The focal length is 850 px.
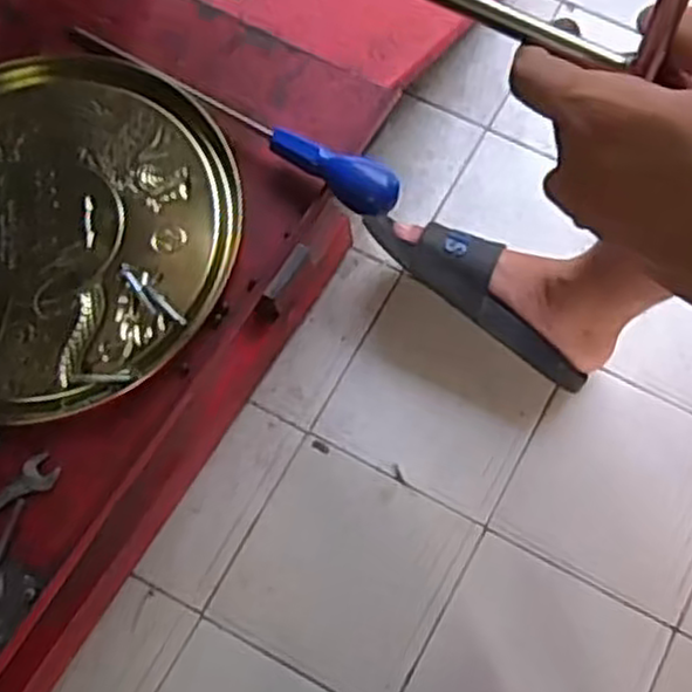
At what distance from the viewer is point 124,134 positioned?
1.987 feet

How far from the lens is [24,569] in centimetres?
51.1

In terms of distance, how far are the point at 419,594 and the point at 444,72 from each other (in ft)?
1.883

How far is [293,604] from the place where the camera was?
80.9 cm

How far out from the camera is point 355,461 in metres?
0.848

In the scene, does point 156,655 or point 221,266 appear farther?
point 156,655

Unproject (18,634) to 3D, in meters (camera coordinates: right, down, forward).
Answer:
(-0.187, 0.166, 0.501)

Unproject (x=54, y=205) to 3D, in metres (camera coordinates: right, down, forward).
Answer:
(-0.194, -0.093, 0.590)

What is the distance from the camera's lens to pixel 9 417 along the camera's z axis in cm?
54.1

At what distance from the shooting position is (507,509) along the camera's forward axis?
2.676 feet

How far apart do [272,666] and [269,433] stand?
0.729 ft

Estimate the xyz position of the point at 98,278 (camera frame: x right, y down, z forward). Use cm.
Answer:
(-16.0, -4.3, 57.0)

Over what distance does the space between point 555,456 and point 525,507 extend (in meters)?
0.062

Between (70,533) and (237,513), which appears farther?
(237,513)

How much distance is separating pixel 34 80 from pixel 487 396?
0.497 metres

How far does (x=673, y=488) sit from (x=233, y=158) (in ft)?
1.742

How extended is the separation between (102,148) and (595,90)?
0.413 m

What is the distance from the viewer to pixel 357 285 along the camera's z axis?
911mm

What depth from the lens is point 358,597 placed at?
803 millimetres

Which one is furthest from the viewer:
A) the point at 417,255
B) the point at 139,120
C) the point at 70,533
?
the point at 417,255

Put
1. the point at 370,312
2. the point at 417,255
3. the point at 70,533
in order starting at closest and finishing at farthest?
the point at 70,533
the point at 417,255
the point at 370,312

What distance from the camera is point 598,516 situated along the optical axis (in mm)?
811

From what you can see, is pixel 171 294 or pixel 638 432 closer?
pixel 171 294
